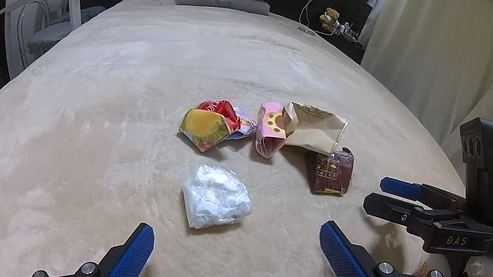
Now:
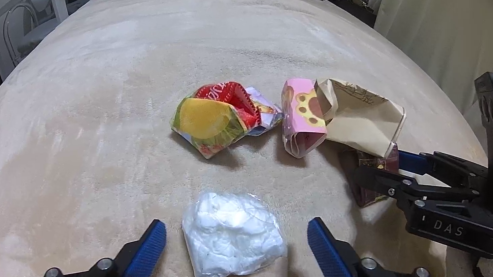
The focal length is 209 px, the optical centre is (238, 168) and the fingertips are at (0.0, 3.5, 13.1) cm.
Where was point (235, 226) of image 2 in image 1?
[219, 182]
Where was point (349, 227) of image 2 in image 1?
[304, 210]
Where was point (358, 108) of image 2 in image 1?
[312, 121]
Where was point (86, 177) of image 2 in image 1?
[112, 154]
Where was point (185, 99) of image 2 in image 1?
[191, 110]
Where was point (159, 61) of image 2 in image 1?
[170, 80]
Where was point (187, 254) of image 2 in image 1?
[184, 209]
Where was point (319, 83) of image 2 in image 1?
[284, 106]
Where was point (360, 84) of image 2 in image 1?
[315, 105]
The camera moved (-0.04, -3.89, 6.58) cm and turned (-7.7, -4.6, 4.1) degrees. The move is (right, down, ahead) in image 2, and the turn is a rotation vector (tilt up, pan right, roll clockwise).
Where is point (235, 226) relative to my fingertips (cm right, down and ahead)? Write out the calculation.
In image 1: (219, 182)
Lens distortion: small
Corrected for the turn = (219, 182) rotated by (7.7, 4.6, -4.1) degrees = (236, 155)
Shift in y = 155 - 226 = -71 px
Pixels from centre = 155 - 168 = -13 px
Depth = (focal length * move down - pixels from centre * move ahead) / shift = (209 * (-3.89) - (-13) * 6.58) / (-71) = (-813.01 - (-85.54)) / (-71) = -727.47 / (-71) = 10.2 cm
Right of the camera = (x - centre x) * depth / focal length = (235 - 238) * 10.2 / 209 = -0.1 cm
Down from the camera = (y - centre y) * depth / focal length = (226 - 168) * 10.2 / 209 = 2.8 cm
Offset = (right, down, depth) - fingertips = (-0.1, 2.8, 10.2) - (0.0, 3.5, 13.1) = (-0.1, -0.7, -2.9) cm
Is that point where the fingertips would close? maybe
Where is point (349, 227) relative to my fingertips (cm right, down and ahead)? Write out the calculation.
In image 1: (304, 210)
Lens distortion: too large to triangulate
Estimated depth: about 15.0 cm
Right of the camera: about 9.2 cm
Down from the camera: about 4.9 cm
Offset = (right, down, depth) - fingertips = (9.2, 4.9, 15.0) - (0.0, 3.5, 13.1) = (9.2, 1.4, 1.9) cm
Is that point where the fingertips would close? no
